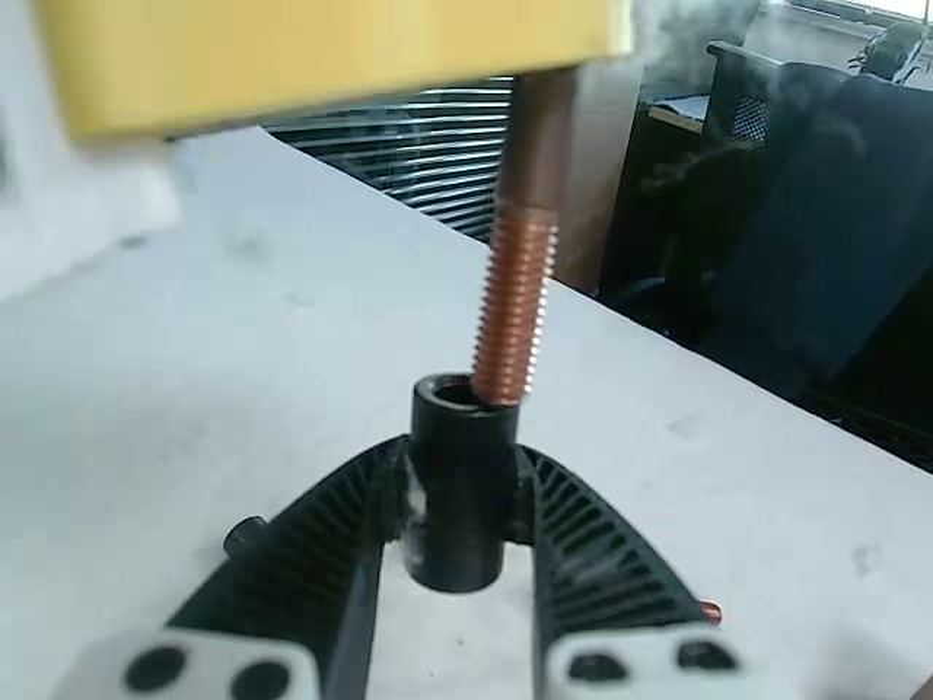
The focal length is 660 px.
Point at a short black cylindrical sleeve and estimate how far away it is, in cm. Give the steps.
Location: (459, 503)
Endpoints: (406, 477), (518, 492)
Size in the image = sqrt((518 - 406)^2 + (492 - 477)^2) = 113 px
Physical size ≈ 2.1 cm
Distance from the camera = focal length * physical size / size in the image = 660 * 2.1 / 113 = 12.3 cm
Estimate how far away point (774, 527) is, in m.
0.326
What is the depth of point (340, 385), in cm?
35.1
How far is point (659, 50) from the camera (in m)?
1.338
